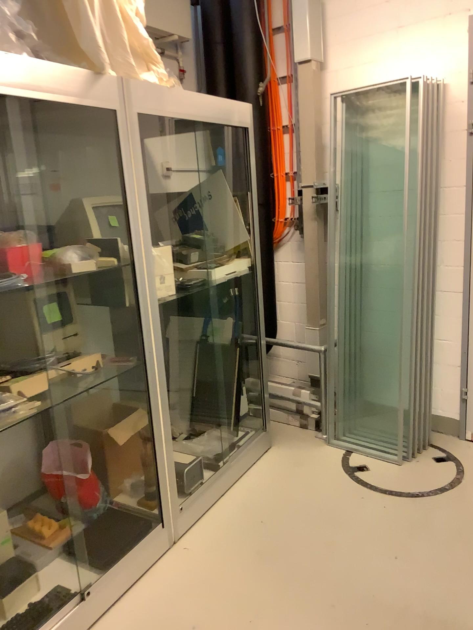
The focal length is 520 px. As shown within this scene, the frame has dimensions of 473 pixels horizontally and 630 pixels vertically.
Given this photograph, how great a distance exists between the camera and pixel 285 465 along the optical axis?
298 cm

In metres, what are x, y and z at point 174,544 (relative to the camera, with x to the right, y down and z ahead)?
(-0.27, 1.07, 2.37)

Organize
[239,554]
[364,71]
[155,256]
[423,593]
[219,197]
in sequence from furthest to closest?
[364,71]
[219,197]
[155,256]
[239,554]
[423,593]

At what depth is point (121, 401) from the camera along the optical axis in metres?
2.76

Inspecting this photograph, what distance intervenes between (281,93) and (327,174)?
676mm

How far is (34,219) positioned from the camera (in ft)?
8.01

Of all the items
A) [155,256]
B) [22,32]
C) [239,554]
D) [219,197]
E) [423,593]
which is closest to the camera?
[22,32]

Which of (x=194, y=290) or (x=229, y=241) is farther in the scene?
(x=194, y=290)

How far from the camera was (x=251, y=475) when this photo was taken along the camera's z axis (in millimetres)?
2904

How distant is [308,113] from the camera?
3.38 m

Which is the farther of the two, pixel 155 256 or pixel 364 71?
pixel 364 71

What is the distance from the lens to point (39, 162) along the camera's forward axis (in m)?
2.68

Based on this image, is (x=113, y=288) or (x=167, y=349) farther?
(x=167, y=349)

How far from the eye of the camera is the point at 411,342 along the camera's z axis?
2932 mm

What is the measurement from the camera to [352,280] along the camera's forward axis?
323 cm

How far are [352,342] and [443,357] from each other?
0.54 metres

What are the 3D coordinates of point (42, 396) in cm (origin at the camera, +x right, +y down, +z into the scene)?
(-69, 32, 188)

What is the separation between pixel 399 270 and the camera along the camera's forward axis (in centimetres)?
309

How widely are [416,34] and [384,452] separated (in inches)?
92.3

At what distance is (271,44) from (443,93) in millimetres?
1206

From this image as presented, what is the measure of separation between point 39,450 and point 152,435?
0.65 metres

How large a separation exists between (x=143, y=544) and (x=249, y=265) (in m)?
1.55

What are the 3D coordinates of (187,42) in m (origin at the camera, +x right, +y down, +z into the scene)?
(-0.31, -1.72, 3.38)
